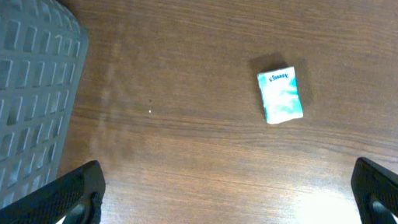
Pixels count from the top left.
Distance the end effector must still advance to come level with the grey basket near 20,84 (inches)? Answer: 5.8 in from the fingertips.
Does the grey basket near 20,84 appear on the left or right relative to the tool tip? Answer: From what I can see, left.
